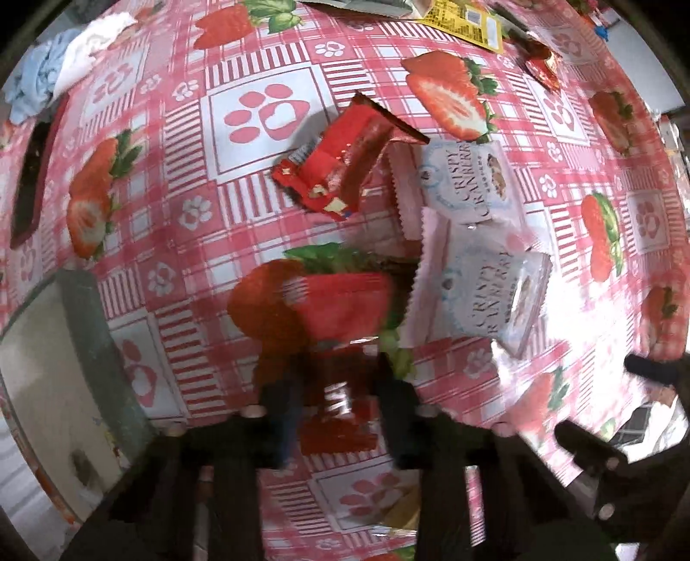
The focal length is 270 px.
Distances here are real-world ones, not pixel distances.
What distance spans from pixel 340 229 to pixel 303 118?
0.063 meters

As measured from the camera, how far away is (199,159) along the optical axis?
0.109 metres

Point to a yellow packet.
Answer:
[469,21]

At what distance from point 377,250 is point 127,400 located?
15.8 centimetres

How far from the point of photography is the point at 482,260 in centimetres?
8.9

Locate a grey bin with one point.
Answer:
[86, 358]

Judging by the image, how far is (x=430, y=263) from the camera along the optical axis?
0.294 feet

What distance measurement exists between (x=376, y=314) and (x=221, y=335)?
0.234 ft

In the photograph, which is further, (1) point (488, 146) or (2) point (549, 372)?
(2) point (549, 372)

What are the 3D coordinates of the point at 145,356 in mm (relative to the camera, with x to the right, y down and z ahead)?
(-104, 34, 112)

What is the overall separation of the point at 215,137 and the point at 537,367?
22.8 centimetres

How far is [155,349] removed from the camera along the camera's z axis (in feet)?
0.369

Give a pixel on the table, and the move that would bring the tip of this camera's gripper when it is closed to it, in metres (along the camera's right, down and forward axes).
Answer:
(181, 143), offset (-0.085, -0.116, -0.023)

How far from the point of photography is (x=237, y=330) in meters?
0.115

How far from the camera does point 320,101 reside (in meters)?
0.111

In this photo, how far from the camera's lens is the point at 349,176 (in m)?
0.100

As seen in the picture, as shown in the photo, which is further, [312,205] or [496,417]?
[496,417]

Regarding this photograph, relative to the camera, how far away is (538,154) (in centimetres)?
12.2

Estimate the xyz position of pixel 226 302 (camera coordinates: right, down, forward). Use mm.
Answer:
(-52, 4, 114)

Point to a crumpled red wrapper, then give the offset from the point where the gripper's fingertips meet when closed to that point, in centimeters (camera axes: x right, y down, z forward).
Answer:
[340, 168], offset (0.1, -8.6, -3.1)

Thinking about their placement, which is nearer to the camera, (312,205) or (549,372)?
(312,205)
